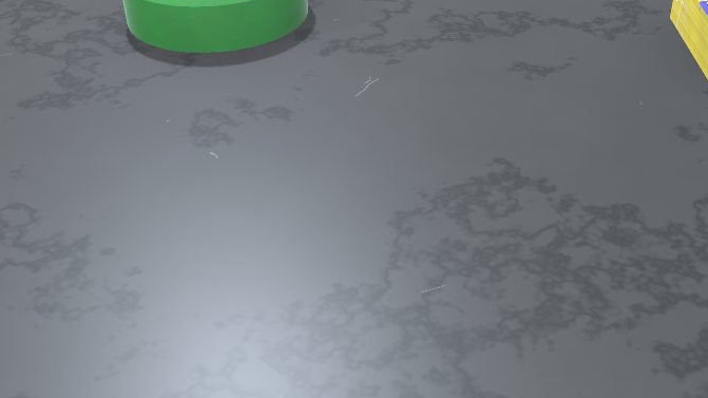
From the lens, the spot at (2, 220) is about 33.3 centimetres away.
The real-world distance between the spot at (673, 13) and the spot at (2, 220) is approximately 33.1 centimetres.
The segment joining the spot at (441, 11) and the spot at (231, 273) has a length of 22.8 centimetres.
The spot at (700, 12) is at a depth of 41.1 centimetres.
